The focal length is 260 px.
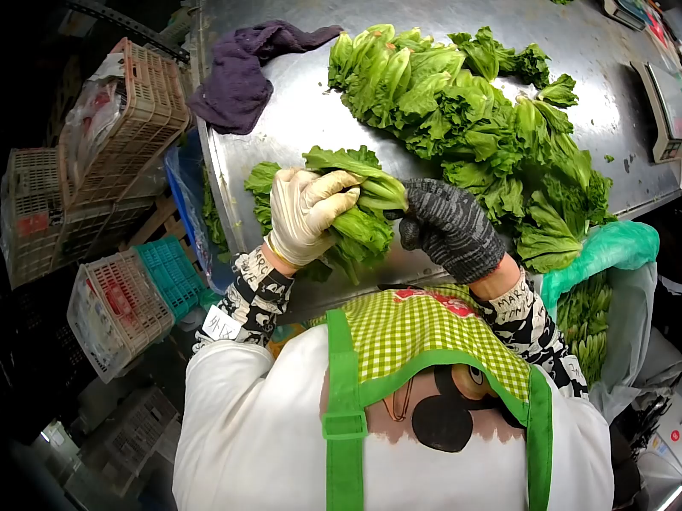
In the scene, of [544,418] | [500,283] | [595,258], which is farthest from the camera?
[595,258]

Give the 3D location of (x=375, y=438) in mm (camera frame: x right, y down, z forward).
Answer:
(21, 129, 149)

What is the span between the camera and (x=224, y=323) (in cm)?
31.0

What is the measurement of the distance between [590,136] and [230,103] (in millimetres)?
721

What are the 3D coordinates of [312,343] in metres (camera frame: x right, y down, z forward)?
(-0.032, 0.095, 0.270)

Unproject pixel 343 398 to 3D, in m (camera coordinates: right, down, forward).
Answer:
(0.000, 0.106, 0.174)

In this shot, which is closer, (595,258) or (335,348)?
(335,348)

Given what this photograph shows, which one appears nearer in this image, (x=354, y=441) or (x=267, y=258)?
(x=354, y=441)

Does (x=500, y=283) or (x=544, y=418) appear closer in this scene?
(x=544, y=418)

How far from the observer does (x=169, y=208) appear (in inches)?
47.80

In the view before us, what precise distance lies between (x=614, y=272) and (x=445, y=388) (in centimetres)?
67.0

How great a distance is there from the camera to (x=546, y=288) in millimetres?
319

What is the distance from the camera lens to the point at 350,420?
0.152 meters

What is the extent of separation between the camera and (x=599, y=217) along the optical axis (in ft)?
0.882

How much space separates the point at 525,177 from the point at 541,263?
15.1 centimetres

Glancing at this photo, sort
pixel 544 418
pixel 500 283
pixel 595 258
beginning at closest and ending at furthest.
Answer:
pixel 544 418
pixel 500 283
pixel 595 258

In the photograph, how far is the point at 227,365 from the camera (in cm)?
24.8

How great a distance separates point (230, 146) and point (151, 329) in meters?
0.865

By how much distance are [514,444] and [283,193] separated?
0.307 m

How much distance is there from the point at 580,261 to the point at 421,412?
37.9 cm

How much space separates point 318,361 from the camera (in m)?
0.242

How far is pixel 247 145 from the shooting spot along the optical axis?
1.369ft

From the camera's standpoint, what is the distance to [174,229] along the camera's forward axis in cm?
126.5
